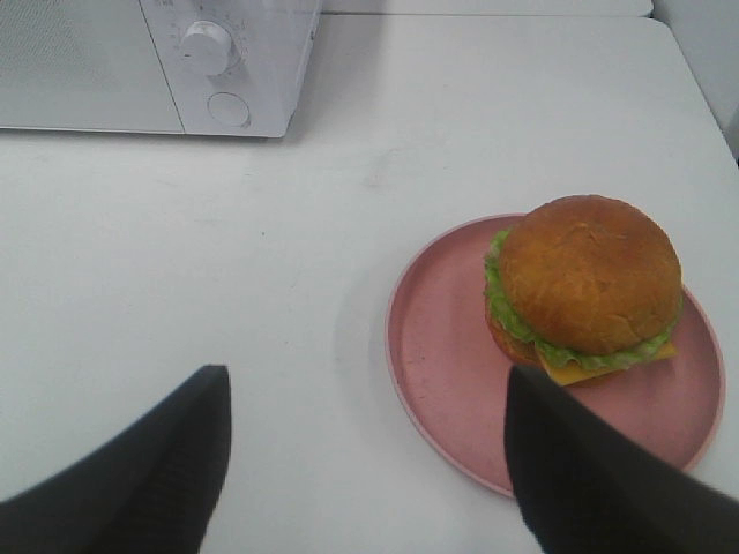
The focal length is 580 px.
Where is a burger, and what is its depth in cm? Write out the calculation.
Location: (583, 289)
Opposite edges: (559, 198), (603, 374)
Size in pixels = sqrt((603 - 559)^2 + (374 - 198)^2) = 181 px
True size ≈ 10.2 cm
Distance = focal length * true size / size in pixels = 580 * 10.2 / 181 = 32.7 cm
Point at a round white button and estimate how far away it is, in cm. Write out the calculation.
Location: (229, 110)
Opposite edges: (208, 109), (247, 109)
Size in pixels = 247 - 208 = 39 px
True size ≈ 3.4 cm
Distance = focal length * true size / size in pixels = 580 * 3.4 / 39 = 50.6 cm
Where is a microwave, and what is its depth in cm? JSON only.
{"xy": [129, 66], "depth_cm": 47.5}
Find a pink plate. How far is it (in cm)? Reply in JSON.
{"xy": [447, 364], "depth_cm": 37.5}
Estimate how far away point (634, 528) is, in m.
0.071
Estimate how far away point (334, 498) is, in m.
0.332
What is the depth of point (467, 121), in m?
0.548
